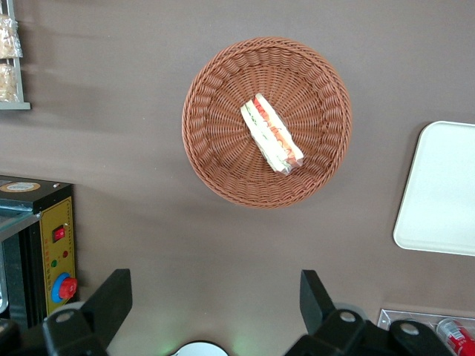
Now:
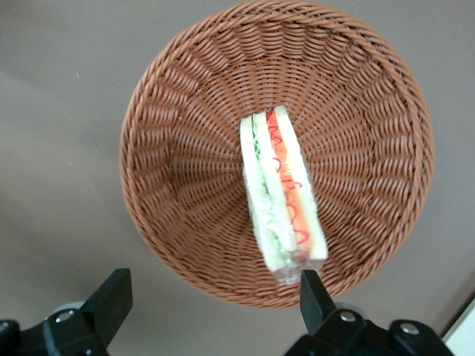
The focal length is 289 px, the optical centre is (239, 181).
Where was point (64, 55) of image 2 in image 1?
[133, 110]
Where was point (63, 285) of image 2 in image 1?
[174, 241]
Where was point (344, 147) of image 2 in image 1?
[301, 101]
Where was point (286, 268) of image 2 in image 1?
[286, 167]
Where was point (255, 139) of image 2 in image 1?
[251, 115]
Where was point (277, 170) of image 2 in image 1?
[267, 126]
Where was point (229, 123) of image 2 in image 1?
[234, 112]
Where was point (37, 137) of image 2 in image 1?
[133, 160]
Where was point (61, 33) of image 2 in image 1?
[128, 99]
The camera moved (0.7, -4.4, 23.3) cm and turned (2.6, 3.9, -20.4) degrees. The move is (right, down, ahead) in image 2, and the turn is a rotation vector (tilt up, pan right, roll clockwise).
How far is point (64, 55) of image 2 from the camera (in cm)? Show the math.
In image 1: (133, 110)
Lens distortion: small
Without the rotation = (133, 110) rotated by (-2.6, -3.9, 20.4) degrees = (142, 86)
Disparity in x = 142 - 64 = 78 px
Pixels from centre = 142 - 239 = -97 px
Depth = (focal length * move right - pixels from centre * move ahead) / disparity = (289 * 0.7 - (-97) * 23.3) / 78 = (202.3 - (-2260.1)) / 78 = 2462.4 / 78 = 31.6 cm
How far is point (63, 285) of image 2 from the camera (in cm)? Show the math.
In image 1: (174, 241)
Lens distortion: small
Without the rotation = (174, 241) rotated by (-2.6, -3.9, 20.4) degrees = (133, 225)
Disparity in x = 133 - 63 = 70 px
Pixels from centre = 133 - 239 = -106 px
Depth = (focal length * move right - pixels from centre * move ahead) / disparity = (289 * 0.7 - (-106) * 23.3) / 70 = (202.3 - (-2469.8)) / 70 = 2672.1 / 70 = 38.2 cm
